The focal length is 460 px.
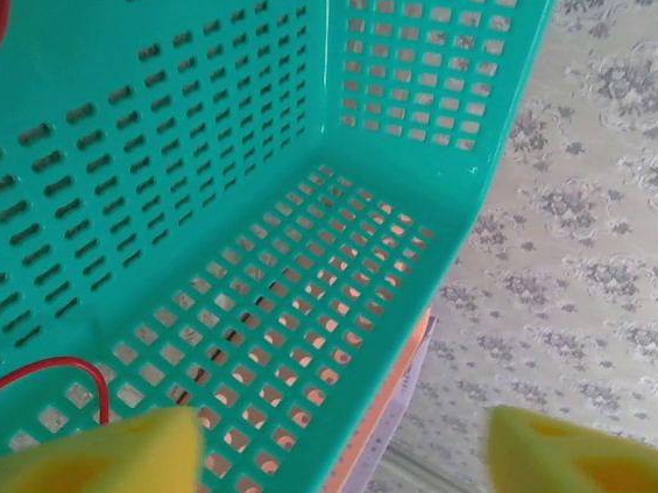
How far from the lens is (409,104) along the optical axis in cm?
29.5

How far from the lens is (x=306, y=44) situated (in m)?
0.23

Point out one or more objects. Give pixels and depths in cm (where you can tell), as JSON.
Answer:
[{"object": "teal basket", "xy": [422, 131], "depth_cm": 31.0}, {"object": "red wire", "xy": [54, 363]}]

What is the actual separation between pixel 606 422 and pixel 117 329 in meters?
0.60

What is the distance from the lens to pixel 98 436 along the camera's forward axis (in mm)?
76

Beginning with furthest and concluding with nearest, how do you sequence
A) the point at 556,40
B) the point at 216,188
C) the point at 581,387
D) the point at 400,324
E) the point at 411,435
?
1. the point at 411,435
2. the point at 581,387
3. the point at 556,40
4. the point at 400,324
5. the point at 216,188

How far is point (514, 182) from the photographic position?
0.43 m

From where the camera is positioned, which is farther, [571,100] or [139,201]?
[571,100]

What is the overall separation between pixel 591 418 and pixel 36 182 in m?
0.65

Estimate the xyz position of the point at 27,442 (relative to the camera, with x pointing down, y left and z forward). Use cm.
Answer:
(7.5, 11.6, 17.3)

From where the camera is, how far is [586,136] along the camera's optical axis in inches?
14.62

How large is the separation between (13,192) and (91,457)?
97 millimetres

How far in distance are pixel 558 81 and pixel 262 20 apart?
10.48 inches

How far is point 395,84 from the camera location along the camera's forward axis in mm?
294

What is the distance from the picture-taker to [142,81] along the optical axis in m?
0.16

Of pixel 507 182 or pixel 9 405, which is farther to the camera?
pixel 507 182

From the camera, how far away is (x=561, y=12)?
1.084 feet

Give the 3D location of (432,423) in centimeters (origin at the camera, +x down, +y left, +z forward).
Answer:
(30.7, -18.0, 78.0)
